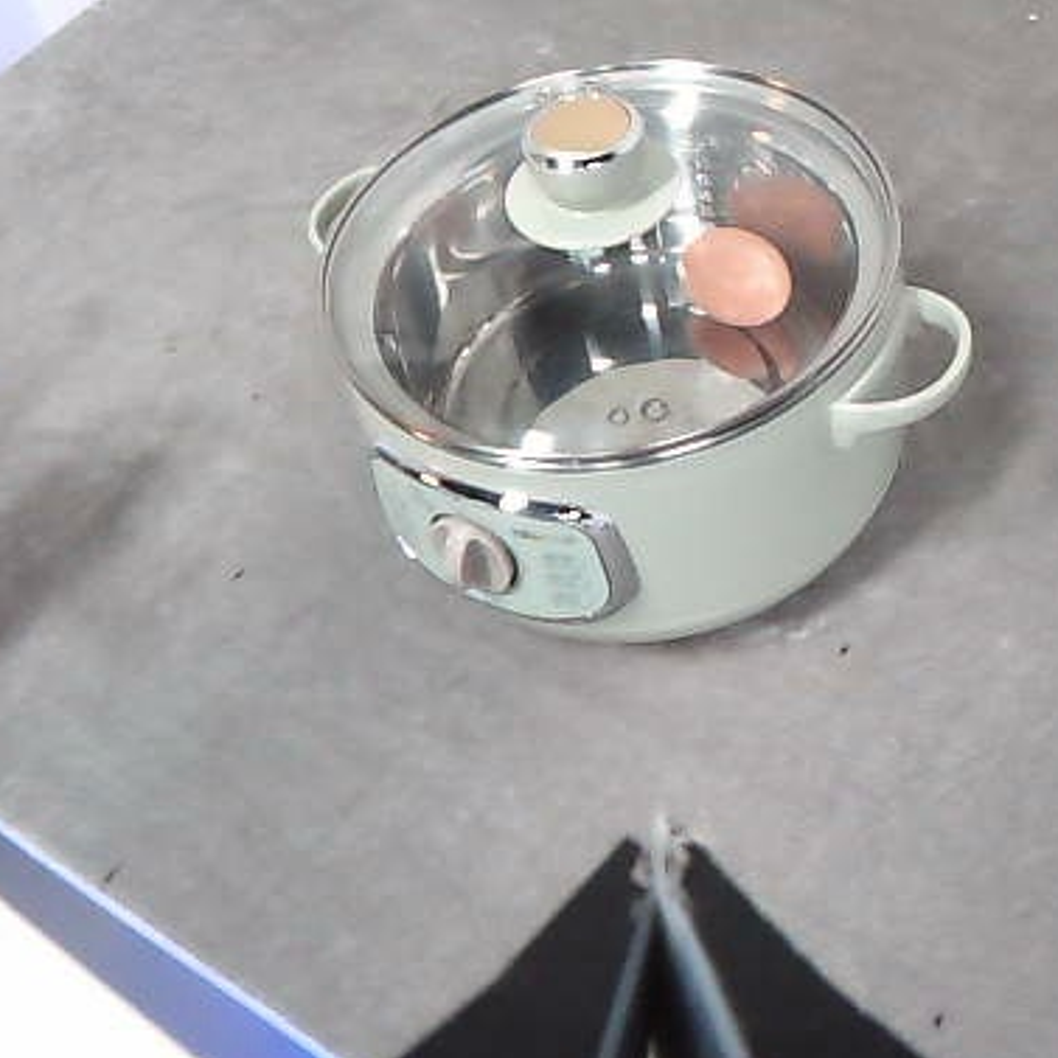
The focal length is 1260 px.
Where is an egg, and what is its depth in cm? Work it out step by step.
Pixel: (739, 273)
Opposite edges: (683, 277), (789, 277)
Size in the image = 789 − 683 = 106 px
Actual size ≈ 5.1 cm
Depth = focal length × actual size / size in the image = 1260 × 5.1 / 106 = 60.6 cm
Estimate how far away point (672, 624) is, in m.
0.528
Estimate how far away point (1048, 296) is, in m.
0.653
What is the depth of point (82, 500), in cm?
65.8
